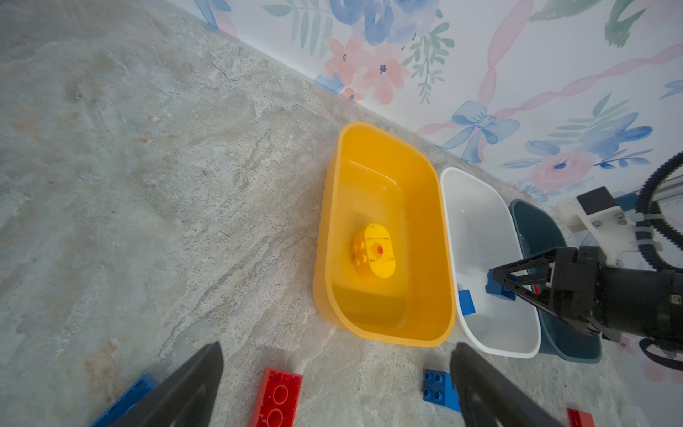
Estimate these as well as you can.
[request] Suppose someone mistakenly exchanged the positions of the red lego @ column 276, row 397 and the blue lego @ column 436, row 388. Would the red lego @ column 276, row 397 end up on the left or right of the blue lego @ column 436, row 388 from this camera's view?
[reply] right
[request] If someone pokes the left side of the red lego @ column 276, row 397 from the camera's perspective, does it slide farther or closer with respect to the blue lego @ column 436, row 388?
[reply] closer
